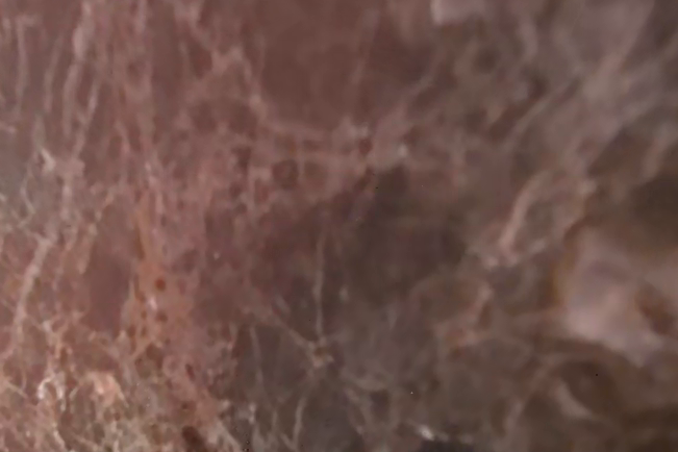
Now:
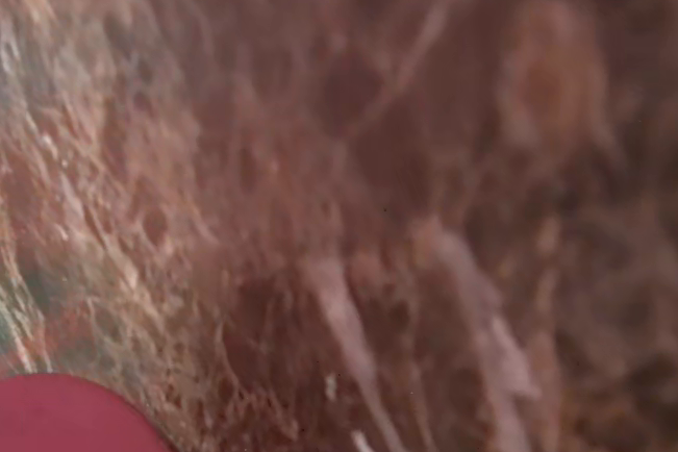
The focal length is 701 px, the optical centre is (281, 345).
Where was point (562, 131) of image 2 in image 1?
out of view
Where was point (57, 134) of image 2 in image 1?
out of view
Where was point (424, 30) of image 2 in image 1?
out of view
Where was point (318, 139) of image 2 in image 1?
out of view
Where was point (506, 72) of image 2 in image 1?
out of view
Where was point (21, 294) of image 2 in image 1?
out of view
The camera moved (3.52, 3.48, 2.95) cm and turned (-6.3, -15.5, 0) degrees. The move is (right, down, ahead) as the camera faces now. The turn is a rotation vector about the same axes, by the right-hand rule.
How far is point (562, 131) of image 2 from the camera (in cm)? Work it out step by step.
Same point in image 1: out of view, so can't triangulate
Depth by eye: about 4.3 cm
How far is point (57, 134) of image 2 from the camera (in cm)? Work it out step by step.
Same point in image 1: out of view, so can't triangulate
Depth by eye: about 10.8 cm
